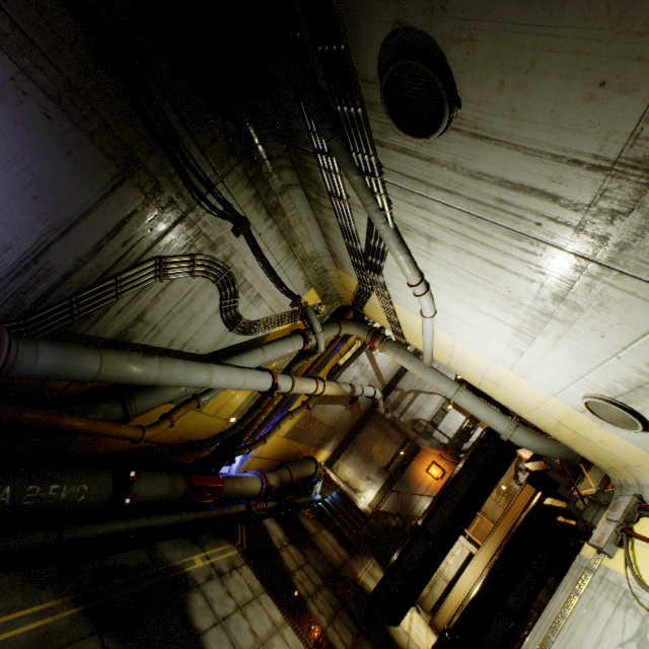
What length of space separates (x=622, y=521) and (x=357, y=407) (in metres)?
13.6

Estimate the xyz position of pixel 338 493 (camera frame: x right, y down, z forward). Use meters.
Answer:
(0.72, 8.88, 17.06)

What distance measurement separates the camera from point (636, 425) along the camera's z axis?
15.9ft

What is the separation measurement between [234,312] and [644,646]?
817 centimetres

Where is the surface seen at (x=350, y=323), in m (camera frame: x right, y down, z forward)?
(0.83, -0.02, 10.38)

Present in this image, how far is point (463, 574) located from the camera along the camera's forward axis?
46.3 feet

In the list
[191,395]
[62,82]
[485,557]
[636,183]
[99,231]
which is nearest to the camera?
[636,183]

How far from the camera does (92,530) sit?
533cm

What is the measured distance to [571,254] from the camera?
335cm

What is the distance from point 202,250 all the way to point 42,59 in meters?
3.03

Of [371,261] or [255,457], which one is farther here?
[255,457]

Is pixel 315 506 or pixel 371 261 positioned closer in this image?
pixel 371 261

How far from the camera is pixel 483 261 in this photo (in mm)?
4391

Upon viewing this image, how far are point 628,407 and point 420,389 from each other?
16274 mm

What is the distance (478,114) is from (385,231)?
224cm

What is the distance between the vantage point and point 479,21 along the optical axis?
7.68 feet

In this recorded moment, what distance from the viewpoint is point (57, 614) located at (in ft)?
14.0

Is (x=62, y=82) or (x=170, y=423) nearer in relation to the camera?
(x=62, y=82)

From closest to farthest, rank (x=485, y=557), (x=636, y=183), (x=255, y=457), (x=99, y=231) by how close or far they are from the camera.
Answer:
(x=636, y=183), (x=99, y=231), (x=255, y=457), (x=485, y=557)

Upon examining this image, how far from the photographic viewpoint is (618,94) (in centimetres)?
214

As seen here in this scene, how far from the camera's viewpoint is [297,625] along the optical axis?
755 cm

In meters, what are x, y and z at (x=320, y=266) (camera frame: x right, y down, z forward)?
(-0.10, -1.58, 8.81)

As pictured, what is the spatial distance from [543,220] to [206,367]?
5.58 metres
